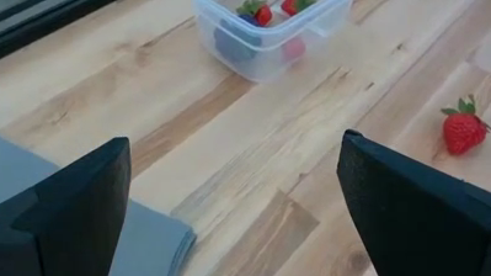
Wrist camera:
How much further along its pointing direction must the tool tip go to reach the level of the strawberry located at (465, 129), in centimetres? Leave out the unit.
20.7
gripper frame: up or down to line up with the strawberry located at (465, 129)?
down
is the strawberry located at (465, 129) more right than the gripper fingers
Yes.
